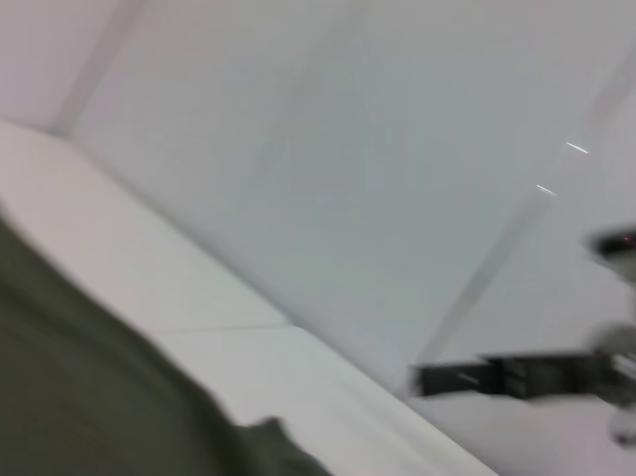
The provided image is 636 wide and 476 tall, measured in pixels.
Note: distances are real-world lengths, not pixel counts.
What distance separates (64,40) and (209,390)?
765 millimetres

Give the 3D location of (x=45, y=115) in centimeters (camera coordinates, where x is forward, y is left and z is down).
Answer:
(109.1, 47.4, -21.3)

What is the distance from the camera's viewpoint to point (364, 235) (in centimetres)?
88.2

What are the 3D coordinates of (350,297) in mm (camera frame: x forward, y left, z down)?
(882, -46, 85)

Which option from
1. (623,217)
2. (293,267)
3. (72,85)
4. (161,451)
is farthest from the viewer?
(72,85)

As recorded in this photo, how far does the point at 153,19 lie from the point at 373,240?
1.777ft

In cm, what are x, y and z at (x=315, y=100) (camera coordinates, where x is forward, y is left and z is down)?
(93.3, 0.4, -20.6)

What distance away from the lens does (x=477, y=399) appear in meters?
0.80

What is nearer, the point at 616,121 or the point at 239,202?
the point at 616,121

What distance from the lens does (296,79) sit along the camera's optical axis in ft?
3.11

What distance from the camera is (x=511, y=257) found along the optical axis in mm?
796

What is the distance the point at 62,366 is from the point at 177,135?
61.7cm

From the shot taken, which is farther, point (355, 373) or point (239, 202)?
point (239, 202)

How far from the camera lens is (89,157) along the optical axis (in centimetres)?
108.7

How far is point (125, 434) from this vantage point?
1.406 ft

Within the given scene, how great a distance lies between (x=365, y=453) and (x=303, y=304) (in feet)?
1.04

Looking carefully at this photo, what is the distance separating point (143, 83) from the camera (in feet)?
3.46

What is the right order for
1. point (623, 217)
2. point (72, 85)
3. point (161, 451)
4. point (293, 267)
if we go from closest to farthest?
point (161, 451) < point (623, 217) < point (293, 267) < point (72, 85)

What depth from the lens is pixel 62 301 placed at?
55.3cm

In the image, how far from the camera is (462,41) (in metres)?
0.85

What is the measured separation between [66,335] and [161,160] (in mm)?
565

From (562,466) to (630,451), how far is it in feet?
0.25

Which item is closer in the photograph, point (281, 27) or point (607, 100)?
point (607, 100)
